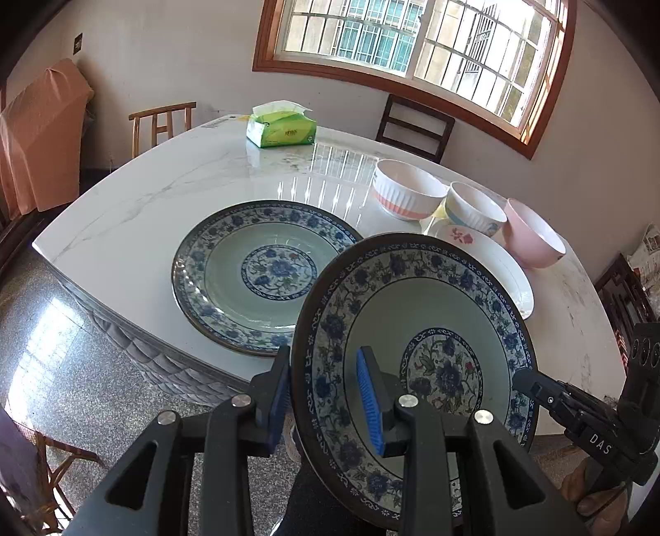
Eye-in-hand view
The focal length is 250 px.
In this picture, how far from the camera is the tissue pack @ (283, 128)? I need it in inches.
Looks like 17.4 inches.
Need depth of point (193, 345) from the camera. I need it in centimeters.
About 18.1 centimeters from the camera.
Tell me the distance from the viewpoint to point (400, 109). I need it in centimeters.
Around 95.1 centimeters.
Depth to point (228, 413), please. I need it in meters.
Roughly 0.069 meters.
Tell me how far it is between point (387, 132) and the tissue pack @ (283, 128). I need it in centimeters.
Around 83.1 centimeters.
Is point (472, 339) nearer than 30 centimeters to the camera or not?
Yes
